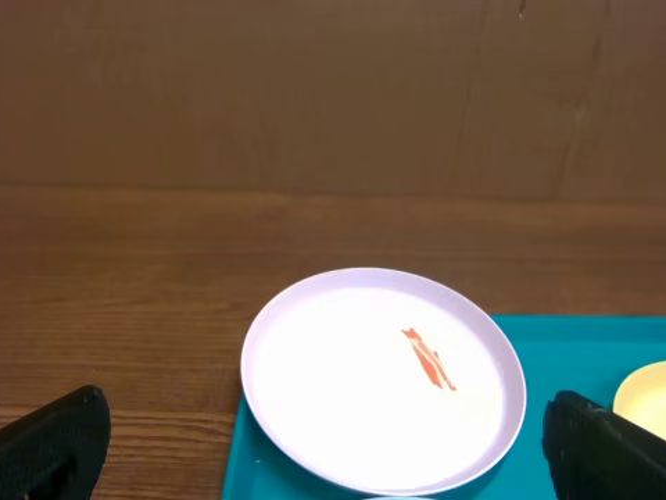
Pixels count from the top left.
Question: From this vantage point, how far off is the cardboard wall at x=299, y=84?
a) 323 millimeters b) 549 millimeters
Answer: b

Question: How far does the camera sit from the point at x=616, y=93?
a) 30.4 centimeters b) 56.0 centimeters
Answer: b

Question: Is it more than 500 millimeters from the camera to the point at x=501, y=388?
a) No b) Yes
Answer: a

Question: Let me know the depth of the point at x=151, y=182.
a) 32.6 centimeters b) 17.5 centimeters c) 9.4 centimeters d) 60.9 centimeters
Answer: d

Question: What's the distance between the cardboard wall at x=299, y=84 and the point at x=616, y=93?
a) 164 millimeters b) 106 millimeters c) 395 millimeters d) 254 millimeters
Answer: c

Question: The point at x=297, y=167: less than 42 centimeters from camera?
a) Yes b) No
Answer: b

